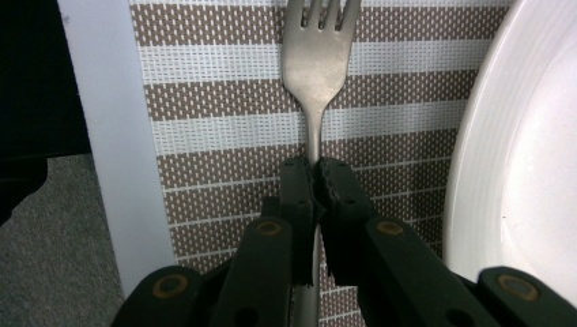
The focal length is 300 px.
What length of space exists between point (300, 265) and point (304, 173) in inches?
0.97

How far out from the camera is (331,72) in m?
0.08

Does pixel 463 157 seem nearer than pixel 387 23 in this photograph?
Yes

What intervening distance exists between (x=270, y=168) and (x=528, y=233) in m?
0.12

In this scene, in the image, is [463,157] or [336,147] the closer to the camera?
[463,157]

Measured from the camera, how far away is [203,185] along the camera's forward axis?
0.10 metres

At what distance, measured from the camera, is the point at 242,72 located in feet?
0.32

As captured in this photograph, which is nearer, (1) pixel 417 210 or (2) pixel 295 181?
(2) pixel 295 181

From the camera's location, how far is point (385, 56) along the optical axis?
10.6 cm

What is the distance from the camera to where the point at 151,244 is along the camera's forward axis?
0.10 meters

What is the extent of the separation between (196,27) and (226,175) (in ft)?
0.16

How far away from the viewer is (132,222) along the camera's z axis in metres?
0.10

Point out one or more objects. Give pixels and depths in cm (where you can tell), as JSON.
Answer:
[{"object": "white plate", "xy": [517, 150]}, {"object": "striped placemat", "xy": [217, 136], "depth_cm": 9.8}, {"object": "metal fork", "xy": [316, 61], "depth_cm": 8.2}]

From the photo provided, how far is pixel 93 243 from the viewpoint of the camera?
2.526ft

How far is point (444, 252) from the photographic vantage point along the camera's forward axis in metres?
0.09

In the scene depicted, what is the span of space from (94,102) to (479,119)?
11.1 centimetres

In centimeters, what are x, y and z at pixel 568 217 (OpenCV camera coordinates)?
(12.6, 2.4, 13.2)

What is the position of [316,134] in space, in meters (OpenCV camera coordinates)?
(0.009, -0.010, 0.095)
